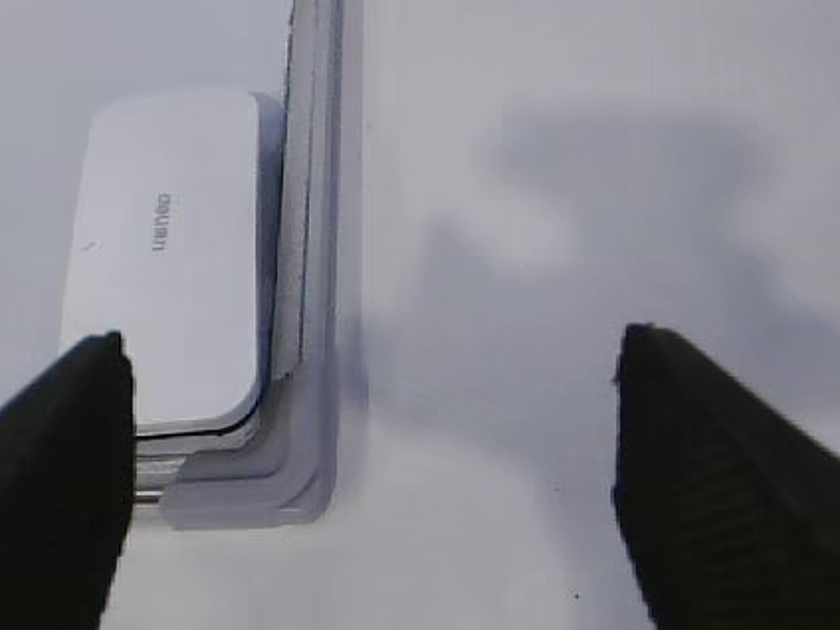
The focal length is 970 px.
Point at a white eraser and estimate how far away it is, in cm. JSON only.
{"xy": [165, 272], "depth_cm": 32.0}
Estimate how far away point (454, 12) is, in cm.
43.2
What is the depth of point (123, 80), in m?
0.408
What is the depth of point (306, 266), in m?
0.351
